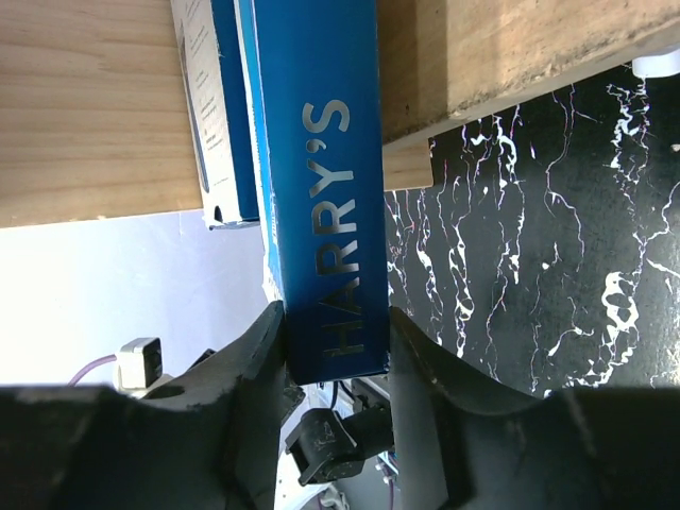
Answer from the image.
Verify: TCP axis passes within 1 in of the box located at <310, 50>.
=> no
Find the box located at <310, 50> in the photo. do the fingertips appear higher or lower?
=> lower
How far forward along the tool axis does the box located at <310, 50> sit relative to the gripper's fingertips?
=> approximately 3.7 cm
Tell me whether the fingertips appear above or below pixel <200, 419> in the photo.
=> above
